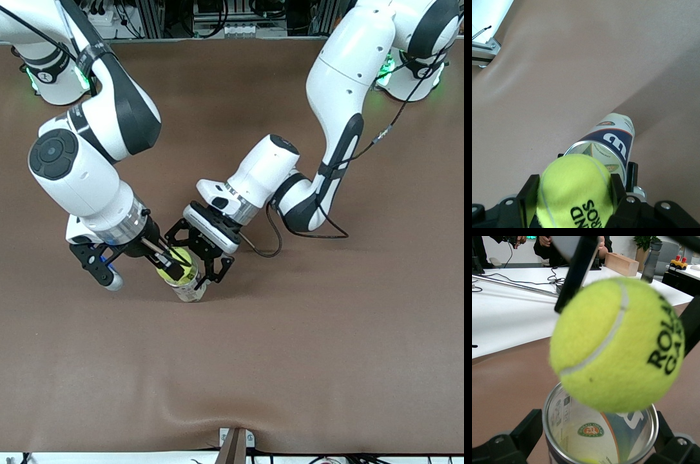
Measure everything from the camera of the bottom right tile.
Prompt: You're looking through the wrist camera. How would you move to aim straight at the ball near <616, 342>?
Response: 14 millimetres right / 73 millimetres up

